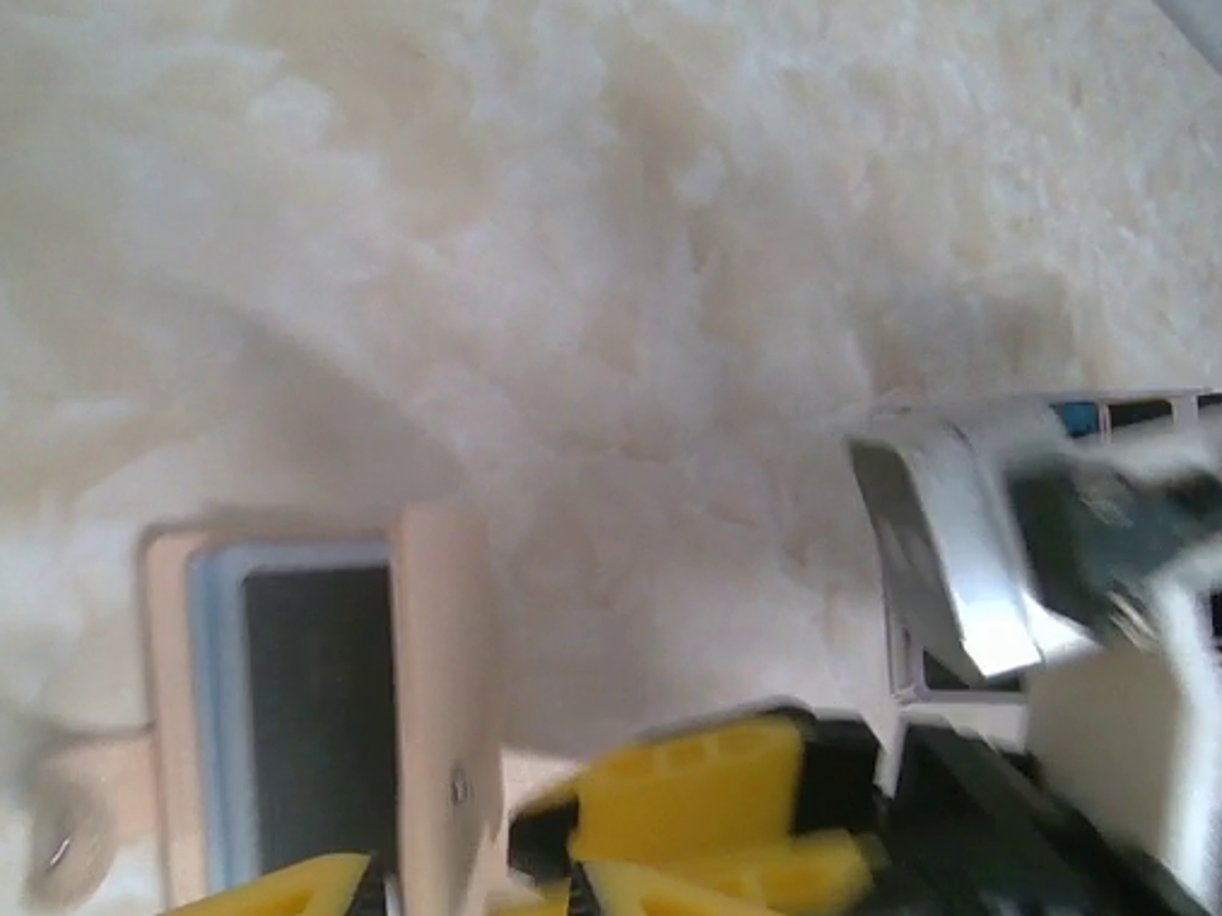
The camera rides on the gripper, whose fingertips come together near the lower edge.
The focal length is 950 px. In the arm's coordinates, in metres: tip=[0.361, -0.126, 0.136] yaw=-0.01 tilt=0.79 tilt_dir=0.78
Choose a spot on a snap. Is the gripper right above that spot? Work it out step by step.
Snap: pixel (78, 815)
Going straight down, the gripper lands at: (130, 761)
Error right in the image ≈ -0.010 m
Error up in the image ≈ -0.010 m
Image right, in the arm's axes = (cos(yaw), sin(yaw)) = (cos(-0.01), sin(-0.01)) = (1.000, -0.010)
Image up, in the arm's axes = (-sin(yaw), cos(yaw)) = (0.010, 1.000)
Move = error right × image right + error up × image up = -0.010 × (1.000, -0.010) + (-0.010) × (0.010, 1.000) = (-0.010, -0.010) m
Goal = tip + move = (0.361, -0.126) + (-0.010, -0.010) = (0.351, -0.136) m
Distance to move = √((-0.010)² + (-0.010)²) = 0.014 m
Lined up (within 0.02 m)? 0.014 < 0.02, so yes
